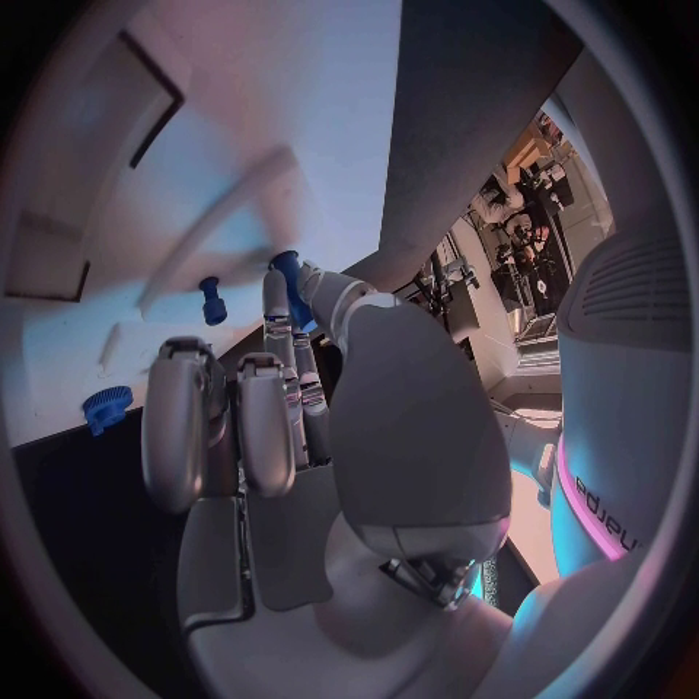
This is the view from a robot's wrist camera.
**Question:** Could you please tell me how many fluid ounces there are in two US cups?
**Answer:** There are 16 US fluid ounces in two US cups.

**Question:** Checking: how far is pixel [379, 236] from my camera right now? [centimetres]
**Answer:** 18.5 centimeters.

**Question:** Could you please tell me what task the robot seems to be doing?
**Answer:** The robot hand seems to be picking up or handling a small plastic part at a table.

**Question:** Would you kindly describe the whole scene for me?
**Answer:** A jointed robotic hand reaches over a pale tabletop, pinching a small part between its thumb and fingers, with a few other small plastic parts lying nearby. On the right is a rounded, light-coloured robot body with a glowing strip and dark lettering. Beyond it, a cluttered work area with equipment can be seen in the background.

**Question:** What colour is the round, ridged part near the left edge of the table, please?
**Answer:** The round, ridged part is blue.

